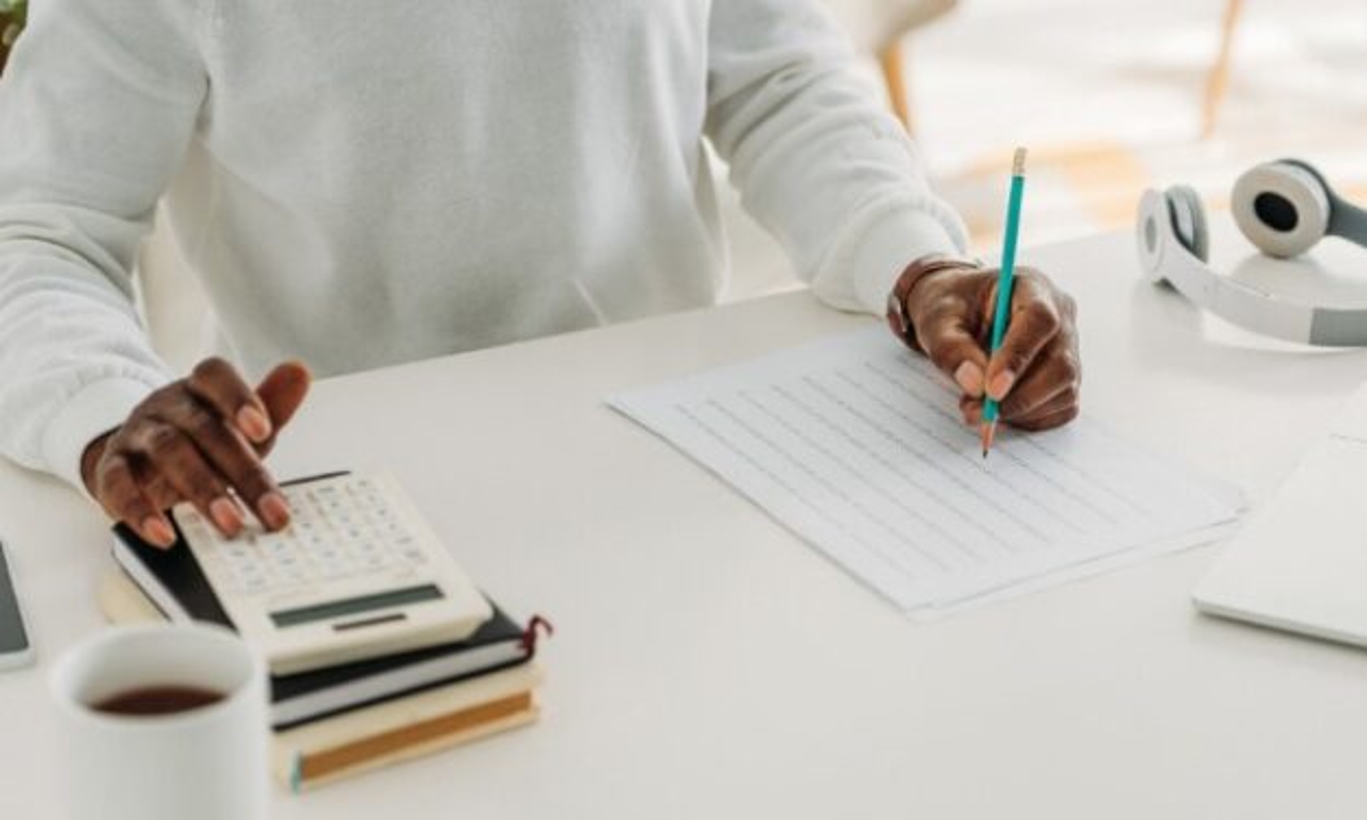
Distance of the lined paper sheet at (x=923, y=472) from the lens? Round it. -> 166 cm
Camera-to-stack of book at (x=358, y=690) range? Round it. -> 137 cm
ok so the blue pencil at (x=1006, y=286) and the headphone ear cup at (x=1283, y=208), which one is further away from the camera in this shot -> The headphone ear cup
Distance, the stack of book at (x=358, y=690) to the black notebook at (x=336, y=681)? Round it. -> 1 cm
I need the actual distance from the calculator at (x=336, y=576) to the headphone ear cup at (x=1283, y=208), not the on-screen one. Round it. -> 83 cm
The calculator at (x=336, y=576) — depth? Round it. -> 143 cm
